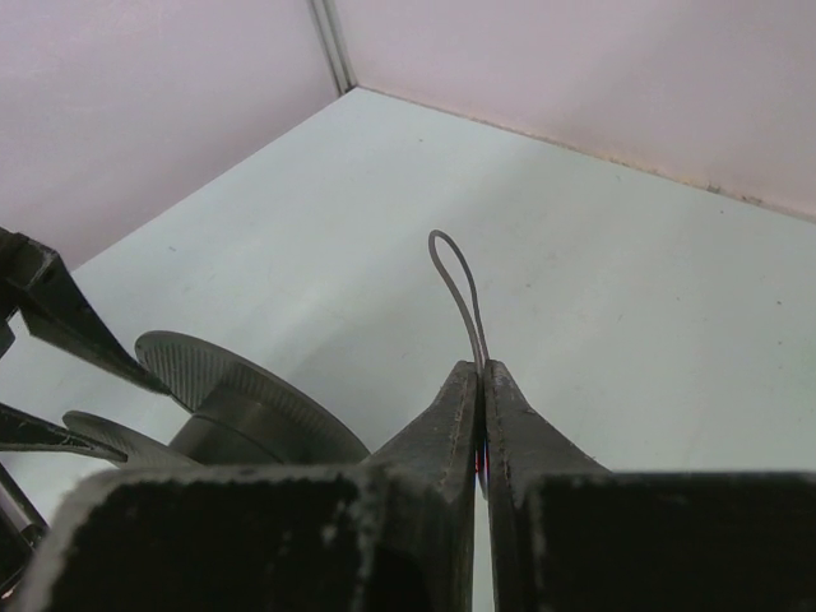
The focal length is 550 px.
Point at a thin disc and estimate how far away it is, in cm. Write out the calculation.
Pixel: (190, 364)
Opposite edges: (137, 350), (364, 445)
Apparent size = √((364 − 137)² + (445 − 350)²) = 246 px
True size ≈ 15.8 cm
Distance = focal length × true size / apparent size = 550 × 15.8 / 246 = 35.3 cm
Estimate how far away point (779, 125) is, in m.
0.60
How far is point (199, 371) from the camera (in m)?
0.35
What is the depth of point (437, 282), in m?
0.62
